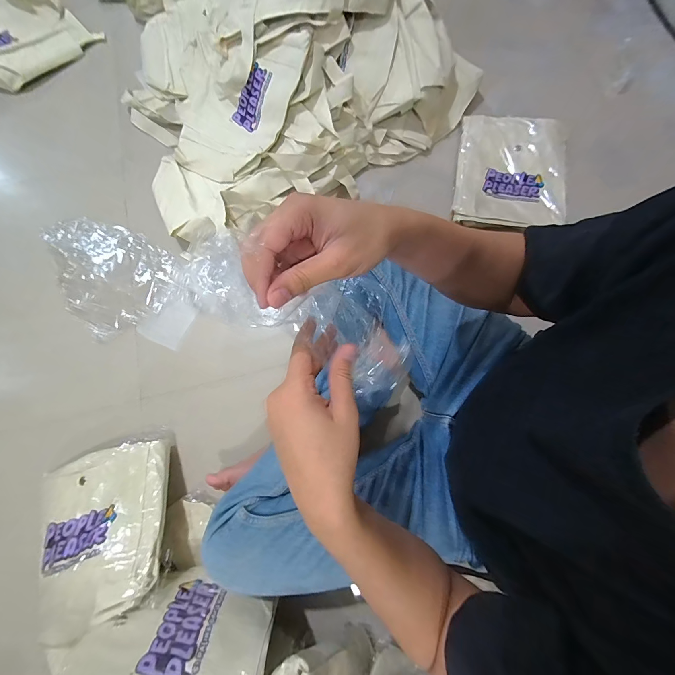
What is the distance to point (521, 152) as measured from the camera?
730mm

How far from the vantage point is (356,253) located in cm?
22.6

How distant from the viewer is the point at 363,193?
727 millimetres

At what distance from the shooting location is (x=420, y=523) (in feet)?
1.379

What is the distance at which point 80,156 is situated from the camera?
908 millimetres

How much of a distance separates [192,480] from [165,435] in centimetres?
10.3

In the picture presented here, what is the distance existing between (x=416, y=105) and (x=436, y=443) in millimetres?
713

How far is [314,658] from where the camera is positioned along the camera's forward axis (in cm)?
38.3

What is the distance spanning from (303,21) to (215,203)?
42.1 cm

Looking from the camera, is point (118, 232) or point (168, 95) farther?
point (168, 95)

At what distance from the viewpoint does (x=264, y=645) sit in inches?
15.62

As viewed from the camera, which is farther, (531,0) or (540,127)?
(531,0)

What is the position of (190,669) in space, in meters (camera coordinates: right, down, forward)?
(-0.172, 0.388, 0.371)

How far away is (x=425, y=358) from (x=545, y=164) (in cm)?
59.7

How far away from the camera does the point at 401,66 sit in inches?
26.71

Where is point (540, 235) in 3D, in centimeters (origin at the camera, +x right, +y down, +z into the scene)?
(22.0, -11.0, 34.4)

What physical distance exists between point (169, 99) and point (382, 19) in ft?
1.802

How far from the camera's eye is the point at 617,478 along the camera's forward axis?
20.8 centimetres

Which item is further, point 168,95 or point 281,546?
point 168,95

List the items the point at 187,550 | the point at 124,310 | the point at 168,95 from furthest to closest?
the point at 168,95 → the point at 124,310 → the point at 187,550

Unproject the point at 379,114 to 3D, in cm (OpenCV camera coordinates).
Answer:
(9.4, -50.4, 71.8)

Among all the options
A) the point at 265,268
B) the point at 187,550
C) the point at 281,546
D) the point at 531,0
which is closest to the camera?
the point at 265,268

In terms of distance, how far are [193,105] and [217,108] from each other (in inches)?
2.76
